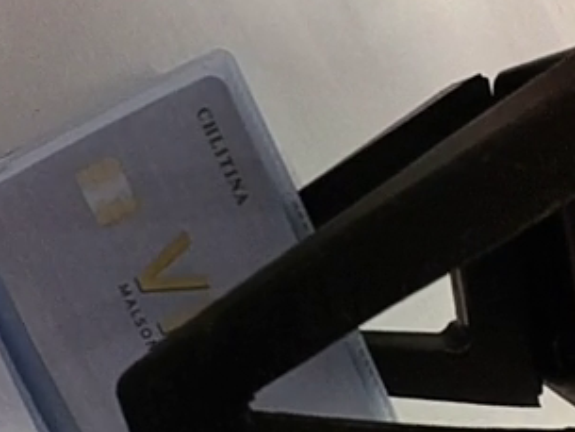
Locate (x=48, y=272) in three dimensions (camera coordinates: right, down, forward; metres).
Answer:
(-0.045, 0.010, 0.114)

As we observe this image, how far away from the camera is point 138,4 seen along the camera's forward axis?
6.70 inches

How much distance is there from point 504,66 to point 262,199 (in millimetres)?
257

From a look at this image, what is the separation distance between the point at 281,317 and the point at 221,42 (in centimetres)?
13.7

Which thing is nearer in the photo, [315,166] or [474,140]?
[474,140]

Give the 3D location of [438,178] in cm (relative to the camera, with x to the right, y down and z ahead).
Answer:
(1.4, -0.4, 6.1)

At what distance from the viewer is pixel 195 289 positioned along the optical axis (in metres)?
0.116

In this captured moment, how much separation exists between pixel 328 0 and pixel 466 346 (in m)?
0.155

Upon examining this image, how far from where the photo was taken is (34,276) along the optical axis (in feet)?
0.373

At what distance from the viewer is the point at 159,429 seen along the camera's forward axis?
0.230 feet

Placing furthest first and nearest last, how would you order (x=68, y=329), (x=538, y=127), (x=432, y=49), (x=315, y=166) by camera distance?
(x=432, y=49), (x=315, y=166), (x=68, y=329), (x=538, y=127)

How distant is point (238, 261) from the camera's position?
11.5 cm

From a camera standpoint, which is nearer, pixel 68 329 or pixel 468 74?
pixel 68 329

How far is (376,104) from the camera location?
0.769ft

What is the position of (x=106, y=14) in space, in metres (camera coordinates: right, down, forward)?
(-0.048, -0.054, 0.162)

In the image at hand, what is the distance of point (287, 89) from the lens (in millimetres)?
203

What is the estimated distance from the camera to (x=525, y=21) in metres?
0.378

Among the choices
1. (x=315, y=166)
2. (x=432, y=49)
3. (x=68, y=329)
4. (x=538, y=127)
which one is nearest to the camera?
(x=538, y=127)

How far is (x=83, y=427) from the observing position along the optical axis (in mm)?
115

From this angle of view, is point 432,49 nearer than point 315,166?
No

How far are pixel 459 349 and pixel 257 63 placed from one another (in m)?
0.114

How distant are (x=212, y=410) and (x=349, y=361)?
44 mm

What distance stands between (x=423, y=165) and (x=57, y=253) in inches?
2.97
